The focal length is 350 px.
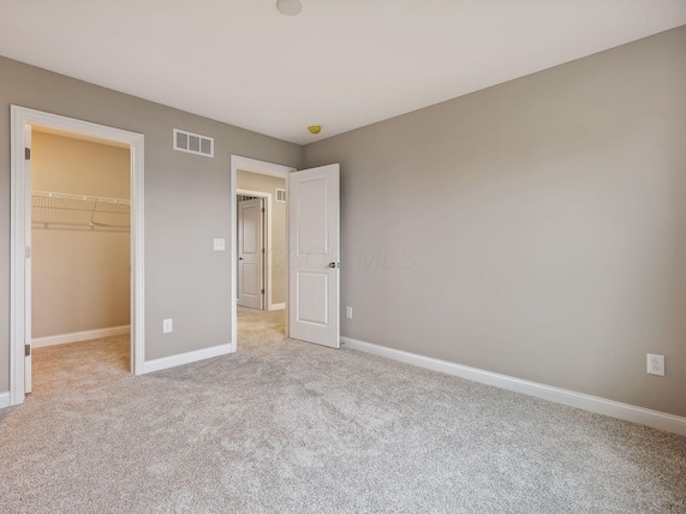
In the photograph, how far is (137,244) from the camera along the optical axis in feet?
10.2

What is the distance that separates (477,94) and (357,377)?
2.68 metres

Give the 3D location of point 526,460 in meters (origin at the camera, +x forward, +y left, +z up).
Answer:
(1.86, -0.98, -1.08)

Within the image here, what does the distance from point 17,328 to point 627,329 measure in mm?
4268

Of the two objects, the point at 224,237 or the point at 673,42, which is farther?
the point at 224,237

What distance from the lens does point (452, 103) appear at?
3165 mm

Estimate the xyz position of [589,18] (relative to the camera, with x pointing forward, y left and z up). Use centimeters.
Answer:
(206, -145, 140)

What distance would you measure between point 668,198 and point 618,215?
258mm

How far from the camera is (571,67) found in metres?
2.52

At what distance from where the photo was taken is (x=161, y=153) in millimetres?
3258

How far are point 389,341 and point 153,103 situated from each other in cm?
328

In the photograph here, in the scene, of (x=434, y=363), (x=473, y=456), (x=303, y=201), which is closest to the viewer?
(x=473, y=456)

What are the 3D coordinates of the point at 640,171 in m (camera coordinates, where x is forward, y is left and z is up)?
(2.26, -1.92, 0.55)

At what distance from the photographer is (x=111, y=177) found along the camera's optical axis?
4536 mm

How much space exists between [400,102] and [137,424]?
10.9 ft

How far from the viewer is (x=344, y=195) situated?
13.5ft

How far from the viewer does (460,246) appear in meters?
3.12

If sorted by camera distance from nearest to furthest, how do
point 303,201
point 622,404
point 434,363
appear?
1. point 622,404
2. point 434,363
3. point 303,201

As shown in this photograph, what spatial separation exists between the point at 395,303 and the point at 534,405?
1.49m

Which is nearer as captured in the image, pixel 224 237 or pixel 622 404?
pixel 622 404

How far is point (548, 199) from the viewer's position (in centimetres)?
263

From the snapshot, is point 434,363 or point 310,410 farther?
point 434,363

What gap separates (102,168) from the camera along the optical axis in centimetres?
447
